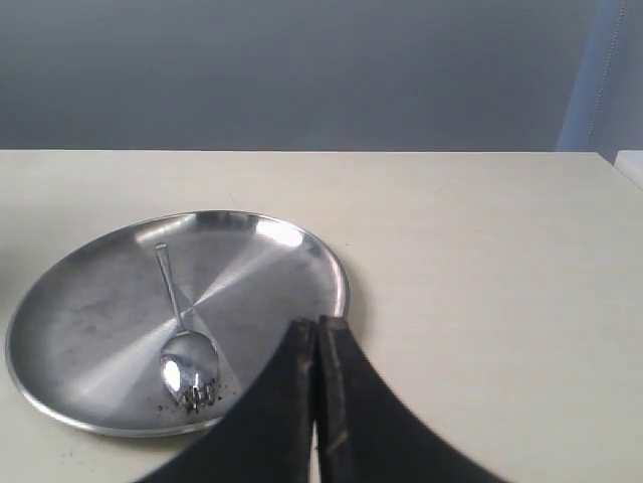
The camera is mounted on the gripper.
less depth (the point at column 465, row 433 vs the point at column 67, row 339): The point at column 465, row 433
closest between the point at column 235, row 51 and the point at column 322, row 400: The point at column 322, row 400
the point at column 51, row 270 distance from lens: 43.2 cm
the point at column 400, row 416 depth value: 7.6 cm
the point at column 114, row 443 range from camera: 31.0 cm
